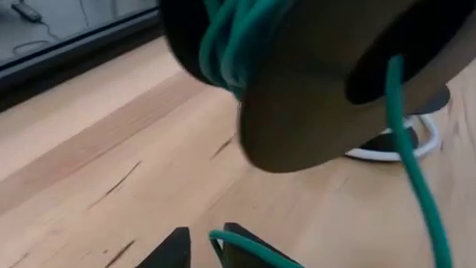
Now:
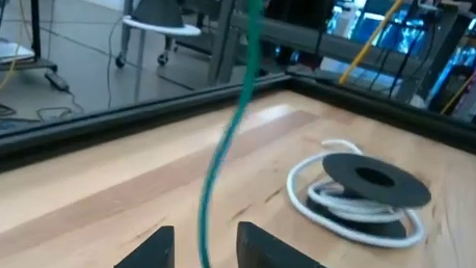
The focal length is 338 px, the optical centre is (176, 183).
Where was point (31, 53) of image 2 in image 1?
out of view
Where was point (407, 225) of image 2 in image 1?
[421, 132]
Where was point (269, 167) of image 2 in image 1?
hidden
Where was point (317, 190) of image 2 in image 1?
hidden
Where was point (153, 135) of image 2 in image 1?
[121, 64]
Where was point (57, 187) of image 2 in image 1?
[13, 146]
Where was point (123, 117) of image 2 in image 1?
[80, 48]
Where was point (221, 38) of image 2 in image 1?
out of view
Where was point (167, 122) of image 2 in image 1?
[137, 44]
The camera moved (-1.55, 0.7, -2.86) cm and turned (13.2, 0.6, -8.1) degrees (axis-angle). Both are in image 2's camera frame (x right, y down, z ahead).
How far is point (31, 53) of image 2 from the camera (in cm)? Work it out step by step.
Match in image 1: out of view, so can't triangulate
Estimated depth ≈ 248.3 cm
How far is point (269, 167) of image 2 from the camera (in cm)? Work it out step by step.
Match in image 1: hidden, so can't triangulate
Estimated depth ≈ 28.3 cm
